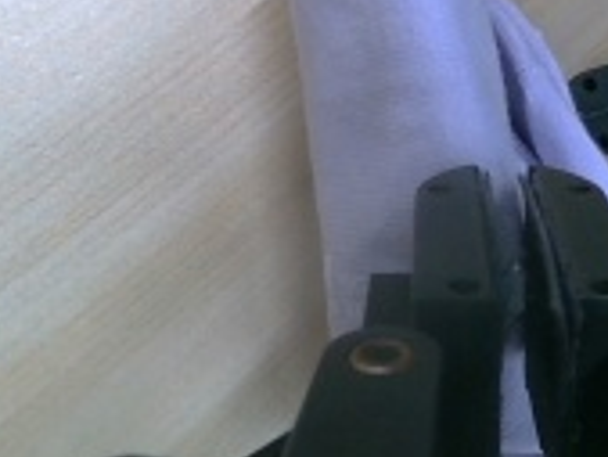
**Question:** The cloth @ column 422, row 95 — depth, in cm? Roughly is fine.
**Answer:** 10

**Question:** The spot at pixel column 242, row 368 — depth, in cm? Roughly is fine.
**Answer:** 15

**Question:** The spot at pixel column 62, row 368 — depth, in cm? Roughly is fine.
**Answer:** 15

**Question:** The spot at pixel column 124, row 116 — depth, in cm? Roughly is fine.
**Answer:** 15

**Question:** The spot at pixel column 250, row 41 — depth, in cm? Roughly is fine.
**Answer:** 15

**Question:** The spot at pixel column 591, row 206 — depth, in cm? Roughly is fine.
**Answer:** 9

